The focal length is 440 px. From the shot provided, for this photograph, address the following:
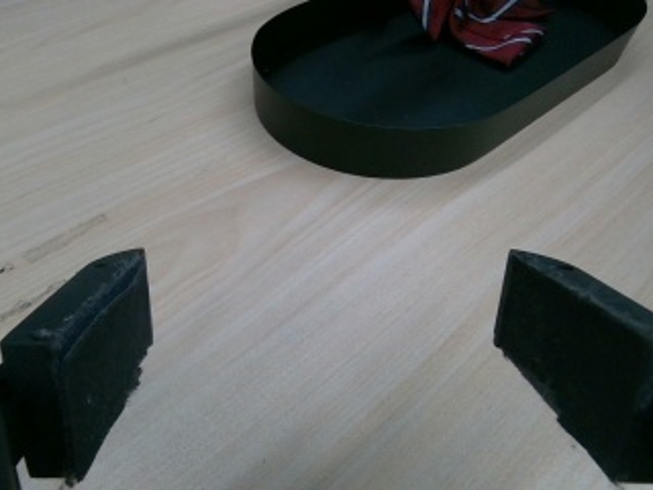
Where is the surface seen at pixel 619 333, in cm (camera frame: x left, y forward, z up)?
(-4.4, 7.1, -1.3)

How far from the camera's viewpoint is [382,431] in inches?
6.01

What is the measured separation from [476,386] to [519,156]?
0.141 metres

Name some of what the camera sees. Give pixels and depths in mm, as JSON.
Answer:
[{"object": "tray", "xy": [384, 101], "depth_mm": 273}]

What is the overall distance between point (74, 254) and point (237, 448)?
0.375ft

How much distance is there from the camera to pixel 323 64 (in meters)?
0.297

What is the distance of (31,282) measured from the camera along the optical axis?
0.584 feet

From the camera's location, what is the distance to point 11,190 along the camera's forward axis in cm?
21.0

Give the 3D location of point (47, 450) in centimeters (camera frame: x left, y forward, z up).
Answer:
(4.2, 6.3, -3.1)

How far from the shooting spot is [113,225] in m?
0.201

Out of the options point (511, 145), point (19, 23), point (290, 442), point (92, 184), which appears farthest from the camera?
point (19, 23)

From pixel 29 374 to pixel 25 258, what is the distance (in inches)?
6.18

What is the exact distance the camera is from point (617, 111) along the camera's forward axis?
28.4 cm

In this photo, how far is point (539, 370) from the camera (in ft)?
0.289

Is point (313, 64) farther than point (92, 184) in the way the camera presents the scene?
Yes

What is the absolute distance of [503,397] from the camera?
164 millimetres

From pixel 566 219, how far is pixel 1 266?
262mm

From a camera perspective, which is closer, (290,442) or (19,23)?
(290,442)
